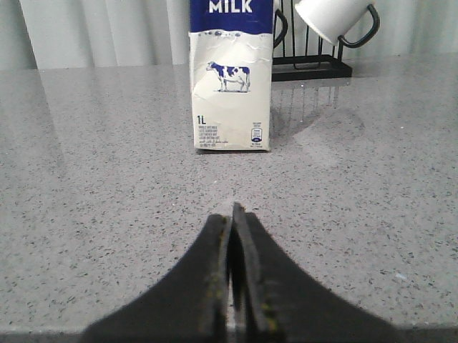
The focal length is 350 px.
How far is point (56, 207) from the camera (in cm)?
27.3
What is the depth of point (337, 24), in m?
0.527
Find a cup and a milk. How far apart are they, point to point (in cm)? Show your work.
Cup: at (330, 18), depth ≈ 52.0 cm
Milk: at (231, 38), depth ≈ 29.8 cm
Gap across the image ≈ 17.9 cm
Depth gap = 52.0 − 29.8 = 22.2 cm
Distance = √(gap across the image² + depth gap²) = √(17.9² + 22.2²) = 28.5 cm
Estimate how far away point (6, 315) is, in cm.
18.3
